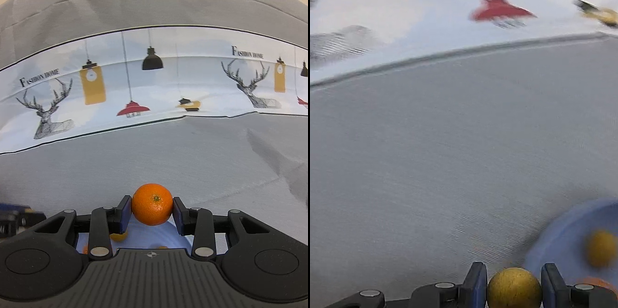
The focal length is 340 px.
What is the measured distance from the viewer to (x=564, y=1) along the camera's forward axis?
435 mm

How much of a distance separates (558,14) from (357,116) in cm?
29.0

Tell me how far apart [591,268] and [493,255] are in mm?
75

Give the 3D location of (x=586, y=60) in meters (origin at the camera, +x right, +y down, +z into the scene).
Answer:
(0.138, -0.112, 0.369)

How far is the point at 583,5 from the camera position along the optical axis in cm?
43.9

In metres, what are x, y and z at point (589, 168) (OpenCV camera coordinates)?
(0.111, 0.012, 0.289)

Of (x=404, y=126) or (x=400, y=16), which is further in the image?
(x=400, y=16)

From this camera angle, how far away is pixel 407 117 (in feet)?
0.96

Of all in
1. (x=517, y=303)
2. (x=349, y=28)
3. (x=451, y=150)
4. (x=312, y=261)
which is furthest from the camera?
(x=349, y=28)

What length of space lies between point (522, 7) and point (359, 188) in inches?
12.01

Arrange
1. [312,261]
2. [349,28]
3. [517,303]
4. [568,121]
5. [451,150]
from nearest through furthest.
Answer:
[517,303] → [312,261] → [451,150] → [568,121] → [349,28]

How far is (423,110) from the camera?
301mm

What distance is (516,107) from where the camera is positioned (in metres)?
0.32

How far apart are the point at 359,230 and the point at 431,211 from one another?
0.06 m

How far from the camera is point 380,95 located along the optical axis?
0.998ft

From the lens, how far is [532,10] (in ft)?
1.35

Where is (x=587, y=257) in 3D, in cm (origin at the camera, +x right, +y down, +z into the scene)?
(9.2, 7.8, 23.8)

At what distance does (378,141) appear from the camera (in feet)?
0.91

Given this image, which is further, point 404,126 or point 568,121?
point 568,121

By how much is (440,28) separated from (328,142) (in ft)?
0.60

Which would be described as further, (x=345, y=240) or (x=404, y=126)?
(x=404, y=126)

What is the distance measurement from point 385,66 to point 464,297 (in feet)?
0.88

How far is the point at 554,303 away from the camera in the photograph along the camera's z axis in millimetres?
100
